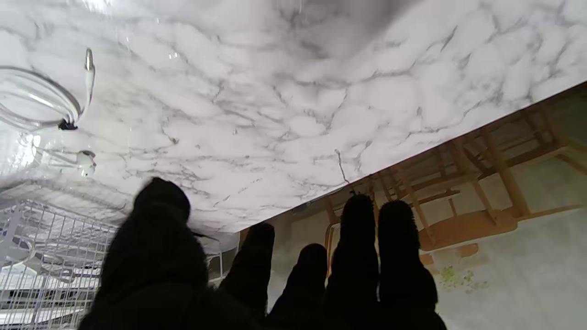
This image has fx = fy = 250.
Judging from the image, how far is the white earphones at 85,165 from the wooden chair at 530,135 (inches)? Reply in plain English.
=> ~31.6 inches
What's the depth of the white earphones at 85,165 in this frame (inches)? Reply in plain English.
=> Roughly 11.0 inches.
